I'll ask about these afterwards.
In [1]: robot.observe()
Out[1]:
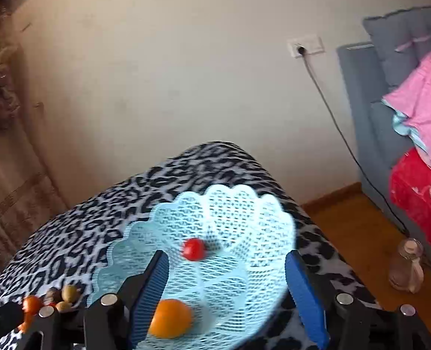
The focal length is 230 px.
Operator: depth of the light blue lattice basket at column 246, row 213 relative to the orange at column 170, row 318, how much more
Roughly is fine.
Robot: 88 mm
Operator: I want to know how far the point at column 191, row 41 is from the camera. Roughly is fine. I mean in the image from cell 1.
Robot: 913 mm
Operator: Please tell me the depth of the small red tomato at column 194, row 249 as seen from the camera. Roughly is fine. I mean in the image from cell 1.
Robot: 248 mm
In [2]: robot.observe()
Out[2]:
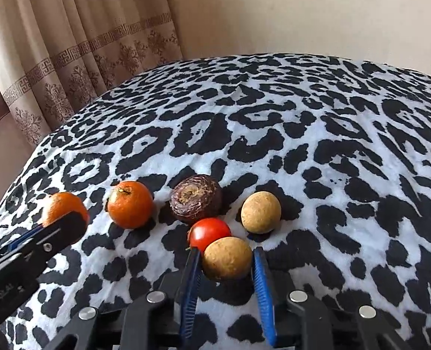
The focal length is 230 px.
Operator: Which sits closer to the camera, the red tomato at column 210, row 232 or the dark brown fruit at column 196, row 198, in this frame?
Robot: the red tomato
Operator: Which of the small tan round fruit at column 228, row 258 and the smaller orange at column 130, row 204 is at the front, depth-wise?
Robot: the small tan round fruit
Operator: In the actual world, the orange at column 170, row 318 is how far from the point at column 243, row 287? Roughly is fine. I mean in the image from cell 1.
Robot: 78 mm
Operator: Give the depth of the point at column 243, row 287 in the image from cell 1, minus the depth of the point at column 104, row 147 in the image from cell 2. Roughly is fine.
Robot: -80 mm
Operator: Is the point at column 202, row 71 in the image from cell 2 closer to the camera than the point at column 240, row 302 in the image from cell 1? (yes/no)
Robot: no
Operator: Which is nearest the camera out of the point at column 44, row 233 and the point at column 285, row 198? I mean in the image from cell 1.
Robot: the point at column 285, row 198
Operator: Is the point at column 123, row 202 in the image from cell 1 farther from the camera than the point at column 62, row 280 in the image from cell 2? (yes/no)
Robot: yes
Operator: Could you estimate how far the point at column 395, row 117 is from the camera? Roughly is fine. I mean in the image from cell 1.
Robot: 736 mm
